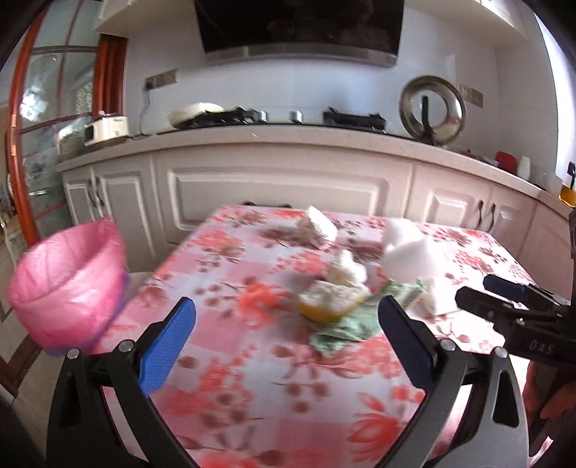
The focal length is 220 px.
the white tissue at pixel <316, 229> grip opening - 7.0 cm
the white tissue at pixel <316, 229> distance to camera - 37.7 cm
